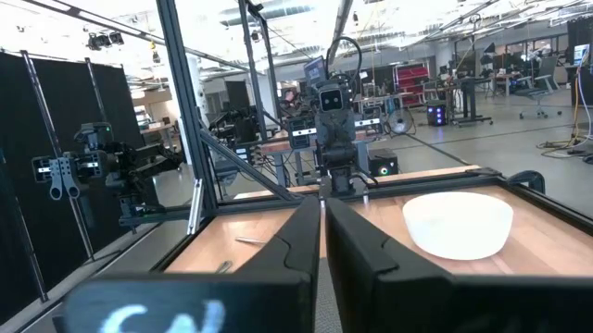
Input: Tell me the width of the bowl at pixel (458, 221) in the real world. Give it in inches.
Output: 6.9 inches
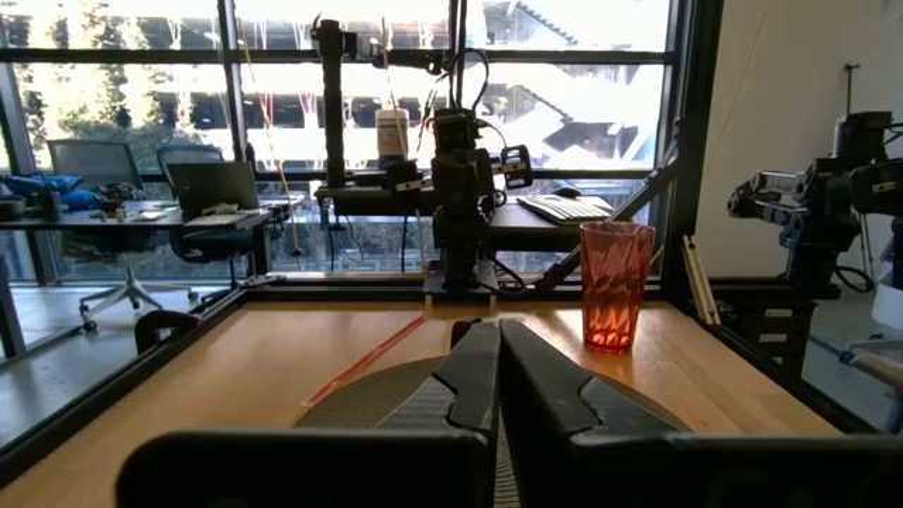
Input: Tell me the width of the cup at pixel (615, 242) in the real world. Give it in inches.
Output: 2.9 inches
